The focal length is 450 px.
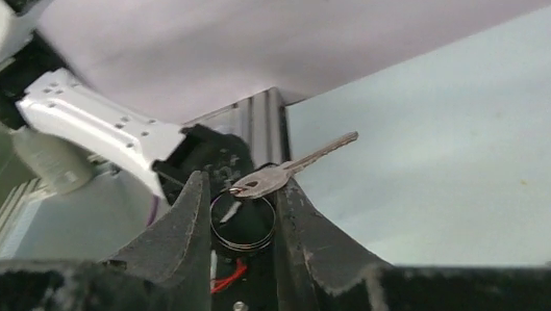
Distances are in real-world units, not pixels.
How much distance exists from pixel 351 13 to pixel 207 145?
14.25 inches

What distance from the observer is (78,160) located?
29.34 inches

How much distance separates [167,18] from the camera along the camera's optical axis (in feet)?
2.150

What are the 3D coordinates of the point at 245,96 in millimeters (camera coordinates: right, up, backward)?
(-52, 101, -753)

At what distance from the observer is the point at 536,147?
0.443 meters

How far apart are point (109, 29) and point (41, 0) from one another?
36.1 centimetres

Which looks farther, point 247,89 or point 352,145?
point 247,89

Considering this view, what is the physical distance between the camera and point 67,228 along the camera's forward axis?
691 millimetres

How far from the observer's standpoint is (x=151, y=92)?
73.7cm

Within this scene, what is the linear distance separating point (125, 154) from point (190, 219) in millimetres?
347

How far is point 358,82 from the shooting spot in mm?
653

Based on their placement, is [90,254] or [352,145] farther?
[90,254]

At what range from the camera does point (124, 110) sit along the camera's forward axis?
0.447 metres

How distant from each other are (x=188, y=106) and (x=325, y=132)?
275 mm

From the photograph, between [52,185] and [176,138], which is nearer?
[176,138]

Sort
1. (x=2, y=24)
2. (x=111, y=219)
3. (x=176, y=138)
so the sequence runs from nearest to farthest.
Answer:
(x=2, y=24), (x=176, y=138), (x=111, y=219)

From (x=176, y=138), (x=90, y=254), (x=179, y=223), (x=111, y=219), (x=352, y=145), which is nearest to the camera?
(x=179, y=223)

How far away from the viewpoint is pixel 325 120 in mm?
619

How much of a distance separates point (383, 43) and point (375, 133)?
208 mm

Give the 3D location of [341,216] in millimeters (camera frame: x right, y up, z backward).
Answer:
(69, -64, -484)

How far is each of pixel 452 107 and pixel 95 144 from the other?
1.319ft

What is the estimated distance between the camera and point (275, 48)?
0.695 m

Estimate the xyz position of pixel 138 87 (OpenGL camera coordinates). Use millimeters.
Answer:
(-230, 113, -732)
